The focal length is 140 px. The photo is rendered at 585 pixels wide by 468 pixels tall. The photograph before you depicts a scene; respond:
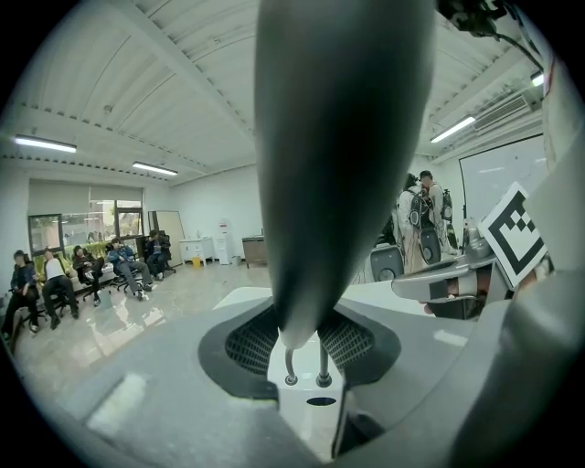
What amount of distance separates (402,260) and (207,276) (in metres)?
3.376

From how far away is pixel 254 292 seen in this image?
100.2cm

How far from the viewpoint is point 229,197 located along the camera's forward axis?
3.487m

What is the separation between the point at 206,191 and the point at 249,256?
2.332 meters

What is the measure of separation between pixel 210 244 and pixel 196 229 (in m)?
0.680

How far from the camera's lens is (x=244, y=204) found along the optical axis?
137.27 inches

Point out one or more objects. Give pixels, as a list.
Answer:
- dark handle (338, 164)

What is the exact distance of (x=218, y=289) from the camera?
83.09 inches

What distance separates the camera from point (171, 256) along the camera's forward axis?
10.328 ft

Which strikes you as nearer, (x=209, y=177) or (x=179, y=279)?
(x=179, y=279)

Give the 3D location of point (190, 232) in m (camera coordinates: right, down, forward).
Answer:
(-3.212, 0.051, 3.654)

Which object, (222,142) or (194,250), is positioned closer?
(222,142)

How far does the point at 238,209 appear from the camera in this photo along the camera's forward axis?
3506 millimetres

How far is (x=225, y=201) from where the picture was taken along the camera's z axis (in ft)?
11.479

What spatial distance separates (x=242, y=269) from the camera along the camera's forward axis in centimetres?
306.7

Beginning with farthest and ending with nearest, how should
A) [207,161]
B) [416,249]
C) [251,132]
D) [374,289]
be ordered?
[207,161] > [251,132] > [416,249] > [374,289]

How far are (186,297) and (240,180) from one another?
2.966 metres

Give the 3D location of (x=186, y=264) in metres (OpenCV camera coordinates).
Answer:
(-3.197, 0.995, 3.413)
